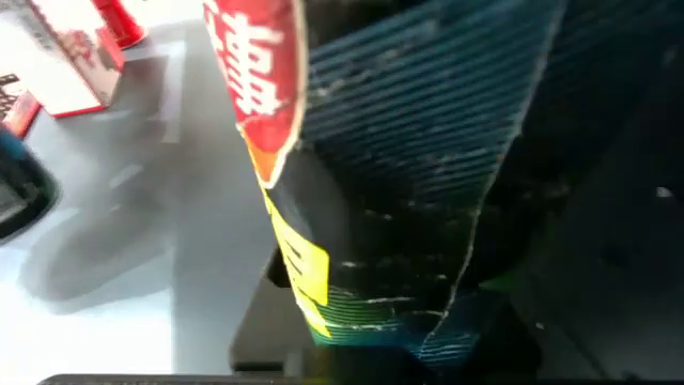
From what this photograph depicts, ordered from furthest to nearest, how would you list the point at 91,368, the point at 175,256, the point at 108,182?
1. the point at 108,182
2. the point at 175,256
3. the point at 91,368

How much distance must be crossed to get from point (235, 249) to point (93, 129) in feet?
0.673

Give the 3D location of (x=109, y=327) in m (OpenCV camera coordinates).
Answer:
(-0.131, 0.079, 0.200)

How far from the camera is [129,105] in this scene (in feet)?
1.116

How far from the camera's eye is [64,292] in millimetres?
216

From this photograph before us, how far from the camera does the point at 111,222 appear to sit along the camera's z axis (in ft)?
0.826

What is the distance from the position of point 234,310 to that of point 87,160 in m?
0.204

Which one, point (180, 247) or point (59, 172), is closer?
point (180, 247)

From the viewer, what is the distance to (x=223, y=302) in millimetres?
208

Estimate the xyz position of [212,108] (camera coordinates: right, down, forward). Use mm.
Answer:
(-119, -77, 327)

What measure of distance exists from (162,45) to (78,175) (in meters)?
0.204

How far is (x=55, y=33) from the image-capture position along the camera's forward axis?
0.280 meters

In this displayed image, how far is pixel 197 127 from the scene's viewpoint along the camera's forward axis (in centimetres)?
31.2

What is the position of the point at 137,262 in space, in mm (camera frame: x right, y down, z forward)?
(-132, 47, 228)

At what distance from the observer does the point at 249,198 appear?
0.849 ft

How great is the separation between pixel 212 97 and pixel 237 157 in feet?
0.299

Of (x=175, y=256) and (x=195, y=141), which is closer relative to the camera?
(x=175, y=256)

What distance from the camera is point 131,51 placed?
40.8cm

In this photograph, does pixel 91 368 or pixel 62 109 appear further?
pixel 62 109

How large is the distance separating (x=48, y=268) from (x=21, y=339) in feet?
0.152

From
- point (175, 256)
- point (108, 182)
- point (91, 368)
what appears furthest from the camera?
point (108, 182)

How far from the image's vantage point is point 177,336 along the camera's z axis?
0.196 m

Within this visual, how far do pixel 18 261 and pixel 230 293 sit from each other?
0.496ft
